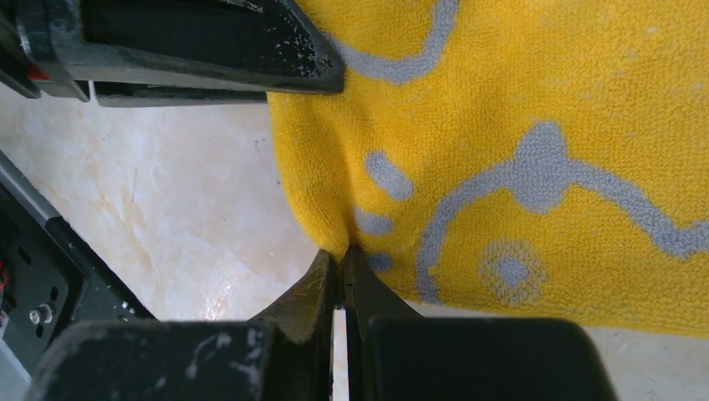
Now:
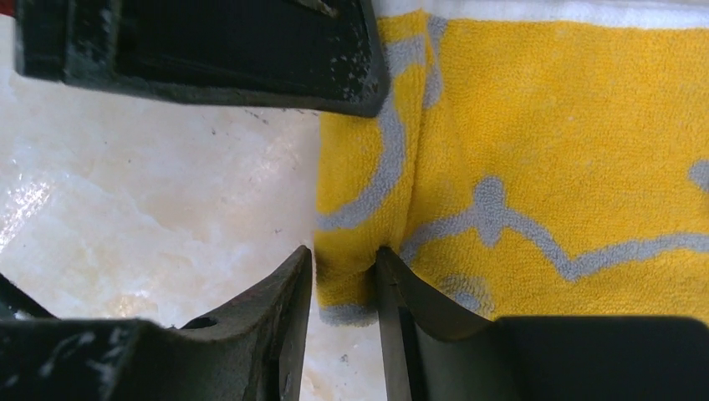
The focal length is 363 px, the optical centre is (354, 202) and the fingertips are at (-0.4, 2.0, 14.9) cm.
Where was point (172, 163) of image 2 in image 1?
[253, 215]
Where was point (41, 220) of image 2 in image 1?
[176, 275]
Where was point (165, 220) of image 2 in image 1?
[254, 267]
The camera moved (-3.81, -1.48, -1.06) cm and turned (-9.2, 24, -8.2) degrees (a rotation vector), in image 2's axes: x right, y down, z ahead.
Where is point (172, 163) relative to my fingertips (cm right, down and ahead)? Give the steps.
In image 1: (253, 215)
Lens distortion: small
Corrected for the turn = (253, 215) rotated by (9.2, -24, 8.2) degrees = (55, 120)
Parallax in x = 55 - 172 = -117 px
Pixels from centre = 55 - 354 = -299 px
Depth = (focal length * move right - pixels from centre * move ahead) / parallax = (363 * (-3.81) - (-299) * (-1.06)) / (-117) = (-1383.03 - 316.94) / (-117) = -1699.97 / (-117) = 14.5 cm
Right of the camera = (x - centre x) * depth / focal length = (172 - 354) * 14.5 / 363 = -7.3 cm
Down from the camera = (y - centre y) * depth / focal length = (163 - 202) * 14.5 / 363 = -1.6 cm
Offset = (right, down, depth) - fingertips = (-7.3, -1.6, 14.5) - (-0.4, 2.0, 14.9) = (-6.9, -3.6, -0.4) cm
Would closing now pinch that exact spot? no
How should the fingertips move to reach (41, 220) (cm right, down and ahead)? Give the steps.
In image 1: (176, 275)
Lens distortion: small
Corrected for the turn = (176, 275) rotated by (9.2, -24, 8.2) degrees = (-83, 182)
Parallax in x = -83 - 41 = -124 px
Pixels from centre = -83 - 354 = -437 px
Depth = (focal length * move right - pixels from centre * move ahead) / parallax = (363 * (-3.81) - (-437) * (-1.06)) / (-124) = (-1383.03 - 463.22) / (-124) = -1846.25 / (-124) = 14.9 cm
Right of the camera ~ -13.1 cm
Down from the camera ~ 0.7 cm
Offset = (right, down, depth) - fingertips = (-13.1, 0.7, 14.9) - (-0.4, 2.0, 14.9) = (-12.7, -1.3, 0.0) cm
Would closing now pinch that exact spot? no
